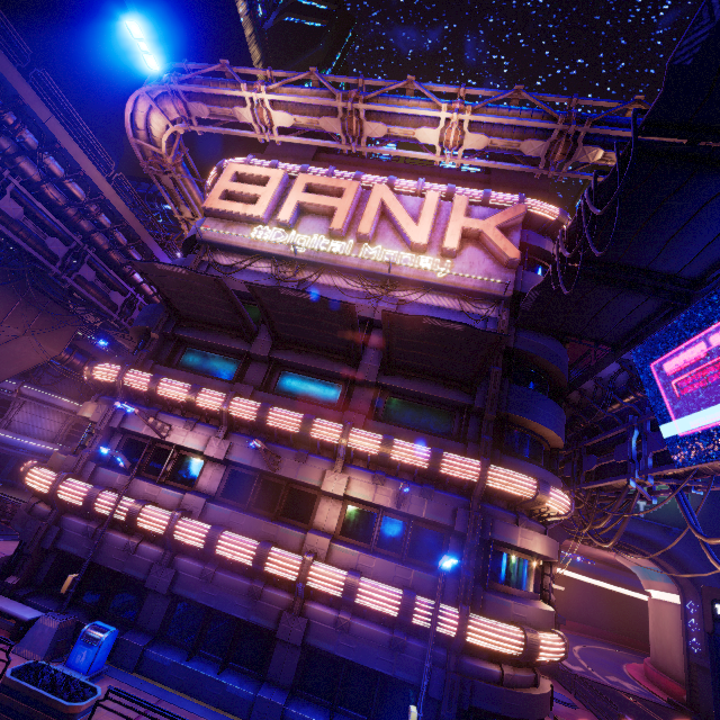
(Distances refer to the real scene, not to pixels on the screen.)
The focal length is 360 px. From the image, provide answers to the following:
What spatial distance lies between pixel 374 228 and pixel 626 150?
10.5 metres

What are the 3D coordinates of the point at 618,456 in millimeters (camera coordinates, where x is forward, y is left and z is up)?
(15484, -11105, -4137)

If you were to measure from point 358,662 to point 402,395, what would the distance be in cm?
926

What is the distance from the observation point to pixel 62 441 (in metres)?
37.6

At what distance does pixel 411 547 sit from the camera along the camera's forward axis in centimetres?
1330

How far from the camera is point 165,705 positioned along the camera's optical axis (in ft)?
34.7

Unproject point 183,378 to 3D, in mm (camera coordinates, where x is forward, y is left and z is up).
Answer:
(16047, 7848, -827)

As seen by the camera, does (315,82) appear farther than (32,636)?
Yes

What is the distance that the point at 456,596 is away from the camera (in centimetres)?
1186

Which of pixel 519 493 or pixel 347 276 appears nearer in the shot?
pixel 519 493

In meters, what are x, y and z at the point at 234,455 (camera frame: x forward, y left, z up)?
(14.46, 5.04, -3.82)

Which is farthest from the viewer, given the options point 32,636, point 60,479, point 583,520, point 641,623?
point 641,623

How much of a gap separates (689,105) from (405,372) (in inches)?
426

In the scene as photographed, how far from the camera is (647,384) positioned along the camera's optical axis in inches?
512

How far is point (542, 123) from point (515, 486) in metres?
15.3

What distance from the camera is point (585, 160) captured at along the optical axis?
1655 cm

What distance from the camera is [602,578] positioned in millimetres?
62875

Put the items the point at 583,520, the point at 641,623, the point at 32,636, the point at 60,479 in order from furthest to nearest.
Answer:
1. the point at 641,623
2. the point at 583,520
3. the point at 60,479
4. the point at 32,636

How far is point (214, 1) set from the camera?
58.0 m

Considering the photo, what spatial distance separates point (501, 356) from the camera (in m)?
15.3

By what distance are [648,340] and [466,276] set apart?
22.7 feet

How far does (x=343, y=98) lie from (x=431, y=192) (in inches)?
248

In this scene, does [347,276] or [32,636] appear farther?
[347,276]
